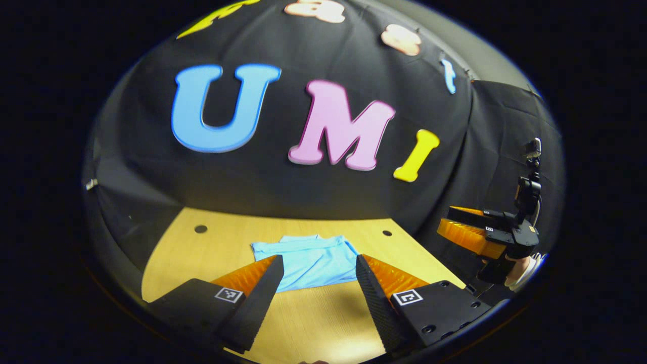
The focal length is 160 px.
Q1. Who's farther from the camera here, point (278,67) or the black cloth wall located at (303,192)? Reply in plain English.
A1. The black cloth wall located at (303,192), by depth.

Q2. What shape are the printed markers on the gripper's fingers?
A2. Square

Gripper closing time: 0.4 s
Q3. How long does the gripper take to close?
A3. The gripper takes 0.4 s to close.

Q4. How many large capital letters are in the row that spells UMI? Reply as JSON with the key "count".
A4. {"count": 3}

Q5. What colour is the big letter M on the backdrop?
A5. Pinkish purple

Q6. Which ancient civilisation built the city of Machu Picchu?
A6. Machu Picchu was built by the Inca.

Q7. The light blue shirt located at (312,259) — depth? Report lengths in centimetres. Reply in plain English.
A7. It's roughly 52 cm from the lens.

